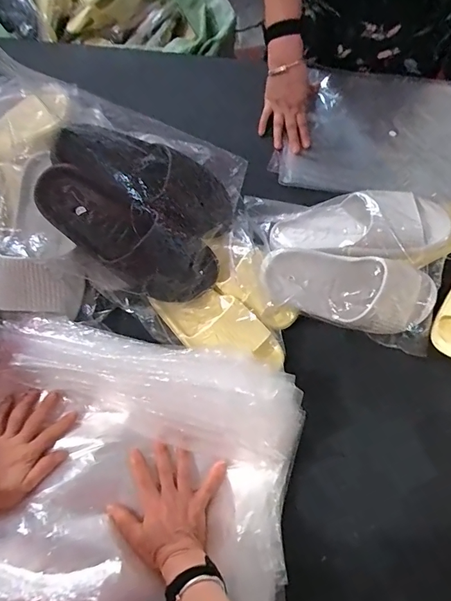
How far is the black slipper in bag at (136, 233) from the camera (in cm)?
55.9
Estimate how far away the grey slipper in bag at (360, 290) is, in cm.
58.7
